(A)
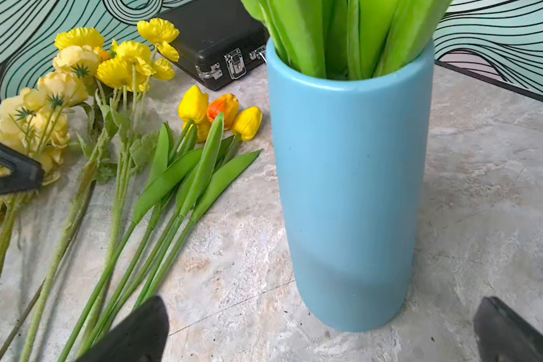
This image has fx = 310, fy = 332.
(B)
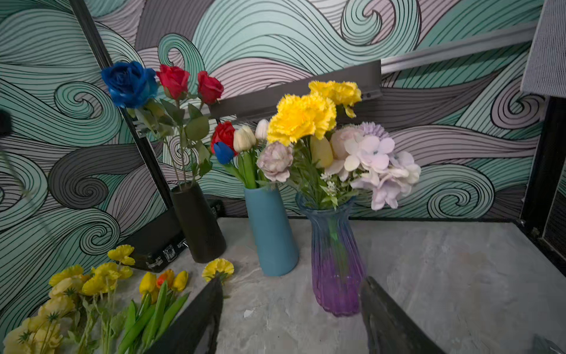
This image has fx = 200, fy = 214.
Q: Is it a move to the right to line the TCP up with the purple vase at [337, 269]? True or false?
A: true
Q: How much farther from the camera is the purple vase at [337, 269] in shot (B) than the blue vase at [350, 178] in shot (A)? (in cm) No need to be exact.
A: 19 centimeters
